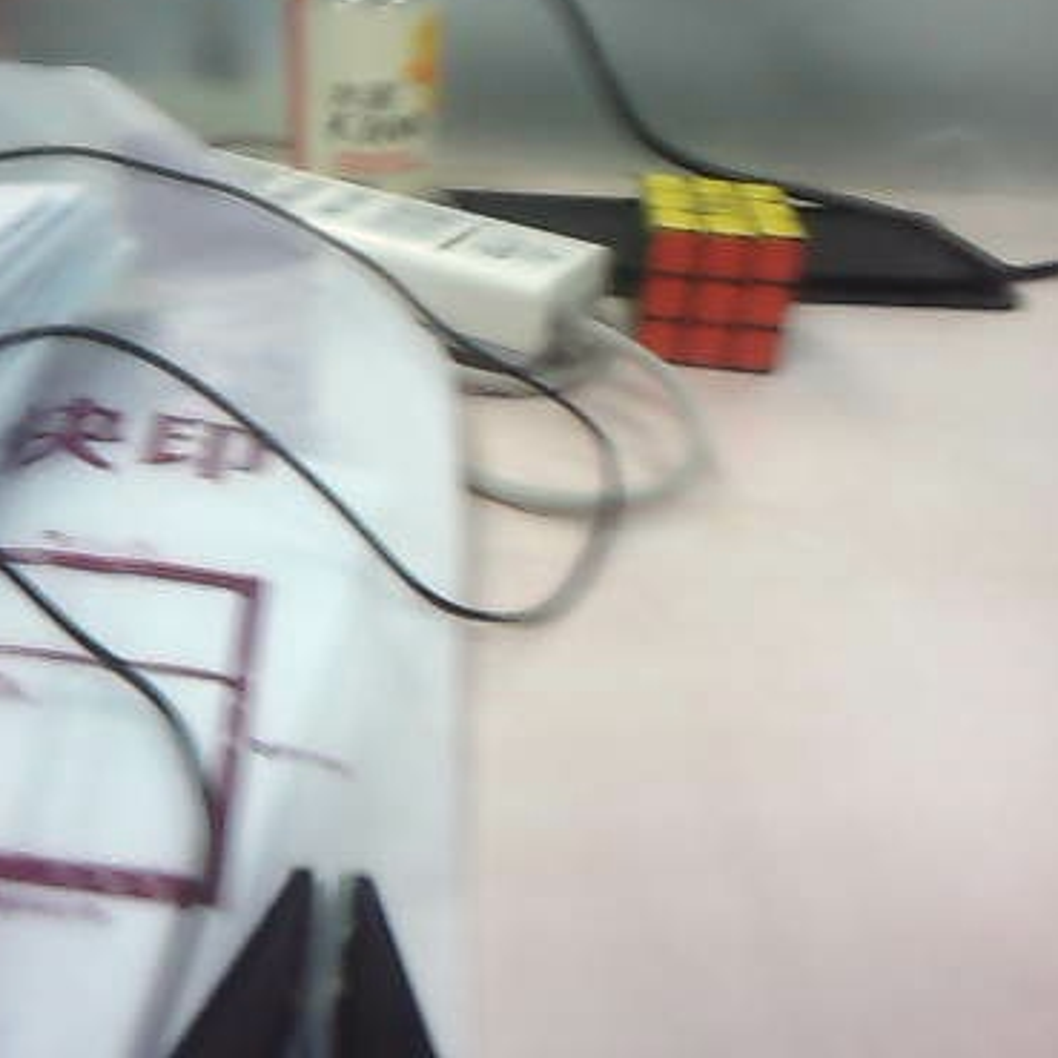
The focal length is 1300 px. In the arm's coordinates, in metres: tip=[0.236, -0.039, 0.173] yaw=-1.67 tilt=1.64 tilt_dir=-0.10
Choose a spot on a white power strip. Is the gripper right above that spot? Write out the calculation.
White power strip: at (434, 245)
Where the gripper would land: below the image
Error right in the image ≈ 0.003 m
Error up in the image ≈ 0.385 m
Image right, in the arm's axes = (cos(yaw), sin(yaw)) = (cos(-1.67), sin(-1.67)) = (-0.099, -0.995)
Image up, in the arm's axes = (-sin(yaw), cos(yaw)) = (0.995, -0.099)
Move = error right × image right + error up × image up = 0.003 × (-0.099, -0.995) + 0.385 × (0.995, -0.099) = (0.383, -0.041) m
New position = tip + move = (0.236, -0.039) + (0.383, -0.041) = (0.619, -0.080) m
Distance to move = √(0.383² + (-0.041)²) = 0.385 m
Lined up (within 0.02 m)? 0.385 ≥ 0.02, so no
